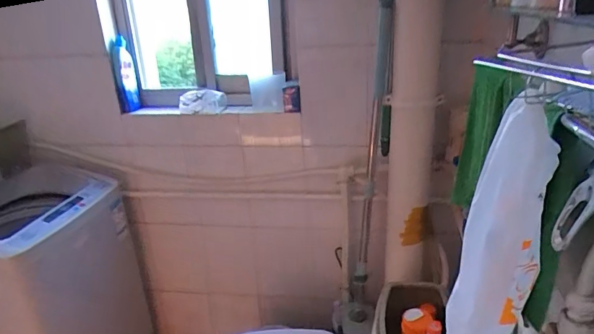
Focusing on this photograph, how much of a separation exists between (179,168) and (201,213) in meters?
0.17

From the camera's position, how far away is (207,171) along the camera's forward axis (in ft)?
4.74

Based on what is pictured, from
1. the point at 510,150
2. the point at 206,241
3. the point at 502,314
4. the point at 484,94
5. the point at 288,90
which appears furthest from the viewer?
the point at 206,241

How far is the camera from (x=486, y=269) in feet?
1.40

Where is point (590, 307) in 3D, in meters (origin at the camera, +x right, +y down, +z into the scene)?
(0.328, 0.157, 0.479)

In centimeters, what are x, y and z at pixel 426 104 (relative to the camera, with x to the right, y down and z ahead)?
(33.3, -16.0, 110.1)

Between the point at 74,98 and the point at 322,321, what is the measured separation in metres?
1.18

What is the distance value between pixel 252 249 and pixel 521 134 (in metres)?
1.24

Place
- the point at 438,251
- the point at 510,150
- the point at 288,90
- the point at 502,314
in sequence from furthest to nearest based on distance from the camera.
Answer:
the point at 288,90
the point at 438,251
the point at 502,314
the point at 510,150

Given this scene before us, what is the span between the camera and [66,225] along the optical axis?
1.29 m

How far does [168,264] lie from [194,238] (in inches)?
6.86

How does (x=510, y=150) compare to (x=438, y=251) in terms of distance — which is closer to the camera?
(x=510, y=150)

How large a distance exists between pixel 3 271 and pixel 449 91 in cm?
116.8

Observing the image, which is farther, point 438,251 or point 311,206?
point 311,206

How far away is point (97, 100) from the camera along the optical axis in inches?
56.88

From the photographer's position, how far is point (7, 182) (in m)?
1.49

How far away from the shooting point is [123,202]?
1549mm

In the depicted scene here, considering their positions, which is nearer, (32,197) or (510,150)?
(510,150)

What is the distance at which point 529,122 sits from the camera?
369 mm

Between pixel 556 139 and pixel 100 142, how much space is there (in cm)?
142.4

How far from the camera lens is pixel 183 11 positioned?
262.0cm

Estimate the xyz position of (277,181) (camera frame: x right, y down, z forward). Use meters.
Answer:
(-0.065, 0.048, 1.402)

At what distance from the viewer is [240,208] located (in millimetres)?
1454
